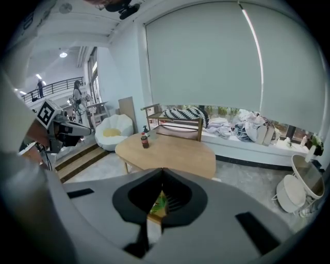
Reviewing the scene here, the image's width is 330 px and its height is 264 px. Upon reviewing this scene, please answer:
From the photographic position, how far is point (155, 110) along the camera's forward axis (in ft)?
5.30

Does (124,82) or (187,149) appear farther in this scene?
(124,82)

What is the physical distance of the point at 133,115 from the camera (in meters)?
1.63

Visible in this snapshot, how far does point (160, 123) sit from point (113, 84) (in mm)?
1709

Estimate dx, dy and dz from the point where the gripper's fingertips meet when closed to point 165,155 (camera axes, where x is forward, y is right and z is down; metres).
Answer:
(0.522, 0.025, 0.142)

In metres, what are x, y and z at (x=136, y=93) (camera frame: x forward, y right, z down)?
(1.351, -0.517, -0.728)

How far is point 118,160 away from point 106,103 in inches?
86.24

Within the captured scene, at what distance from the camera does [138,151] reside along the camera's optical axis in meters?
0.71

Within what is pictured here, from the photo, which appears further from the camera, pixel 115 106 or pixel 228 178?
pixel 115 106

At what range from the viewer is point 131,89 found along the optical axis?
1.37m

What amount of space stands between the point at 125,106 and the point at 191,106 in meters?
1.45

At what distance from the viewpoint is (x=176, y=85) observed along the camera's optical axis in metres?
1.10

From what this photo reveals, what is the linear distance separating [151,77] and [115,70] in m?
1.06

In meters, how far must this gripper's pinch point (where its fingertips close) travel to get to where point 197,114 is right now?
0.70

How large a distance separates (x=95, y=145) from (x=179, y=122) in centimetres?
183.5

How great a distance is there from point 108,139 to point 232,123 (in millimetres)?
2179

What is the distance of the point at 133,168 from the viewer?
41.21 inches

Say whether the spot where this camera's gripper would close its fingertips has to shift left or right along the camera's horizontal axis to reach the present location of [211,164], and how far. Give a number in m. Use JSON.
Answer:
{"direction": "right", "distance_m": 0.346}

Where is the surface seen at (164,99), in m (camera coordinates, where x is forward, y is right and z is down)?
(1.322, 0.011, -0.570)

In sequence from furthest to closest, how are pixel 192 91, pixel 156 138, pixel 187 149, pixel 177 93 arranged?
pixel 177 93 > pixel 192 91 > pixel 156 138 > pixel 187 149

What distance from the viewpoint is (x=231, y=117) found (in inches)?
40.97

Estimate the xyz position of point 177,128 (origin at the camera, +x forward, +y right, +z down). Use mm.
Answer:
(1148, 209, -40)

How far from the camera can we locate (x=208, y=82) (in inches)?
33.45

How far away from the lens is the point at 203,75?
839 mm

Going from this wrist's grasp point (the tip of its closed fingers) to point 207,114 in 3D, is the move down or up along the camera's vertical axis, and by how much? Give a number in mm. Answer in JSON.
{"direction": "up", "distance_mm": 242}

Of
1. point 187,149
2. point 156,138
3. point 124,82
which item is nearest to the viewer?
point 187,149

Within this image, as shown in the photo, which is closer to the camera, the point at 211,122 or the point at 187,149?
the point at 187,149
